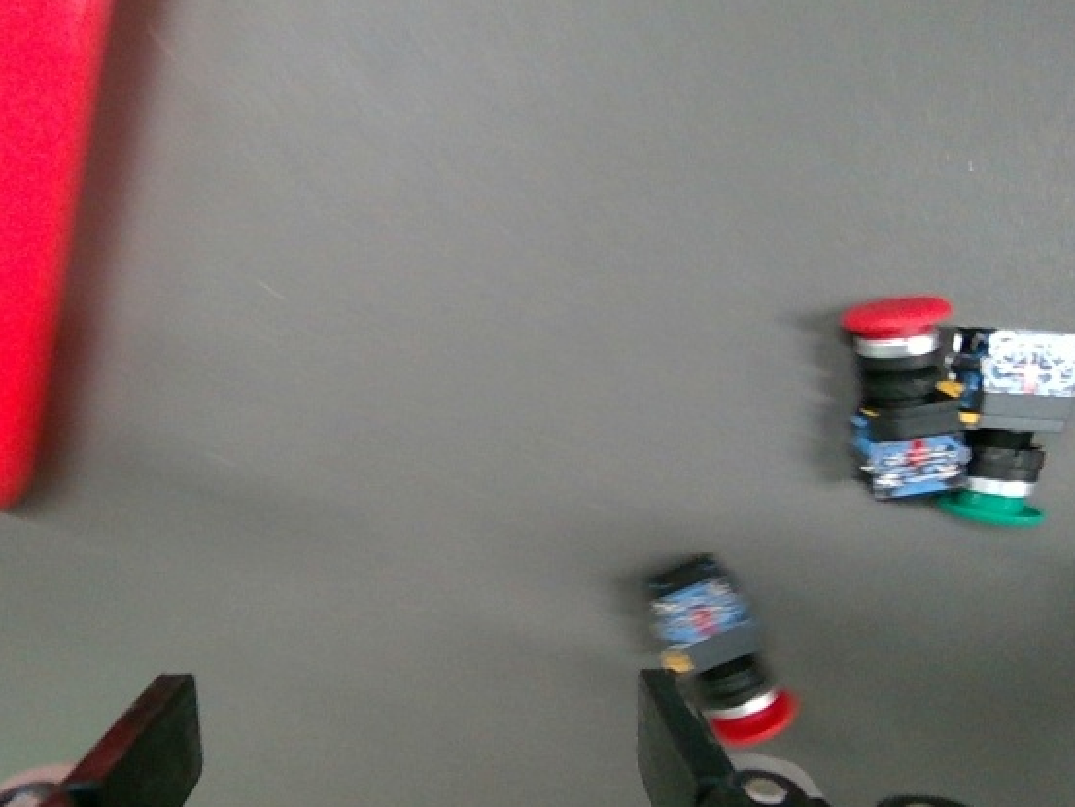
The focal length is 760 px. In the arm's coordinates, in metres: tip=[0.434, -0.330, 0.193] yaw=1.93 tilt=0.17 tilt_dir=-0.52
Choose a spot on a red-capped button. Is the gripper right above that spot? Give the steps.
Red-capped button: pixel (910, 315)
Spot straight below the gripper: (500, 490)
Error right in the picture ≈ 0.158 m
Error up in the picture ≈ 0.080 m
Picture right, in the arm's axes = (cos(yaw), sin(yaw)) = (cos(1.93), sin(1.93)) = (-0.352, 0.936)
Picture up, in the arm's axes = (-sin(yaw), cos(yaw)) = (-0.936, -0.352)
Move = error right × picture right + error up × picture up = 0.158 × (-0.352, 0.936) + 0.080 × (-0.936, -0.352) = (-0.130, 0.120) m
Goal = tip + move = (0.434, -0.330) + (-0.130, 0.120) = (0.304, -0.210) m
Distance to move = √((-0.130)² + 0.120²) = 0.177 m
Lined up (within 0.02 m)? 0.177 ≥ 0.02, so no
